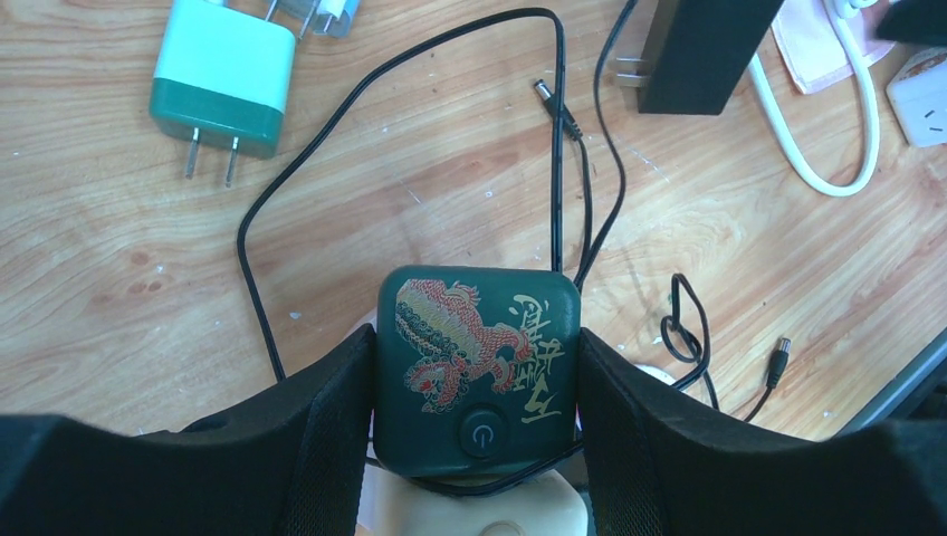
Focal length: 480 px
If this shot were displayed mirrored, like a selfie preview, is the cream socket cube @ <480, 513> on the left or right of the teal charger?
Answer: left
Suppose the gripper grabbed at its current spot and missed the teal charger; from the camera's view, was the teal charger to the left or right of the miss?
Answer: left
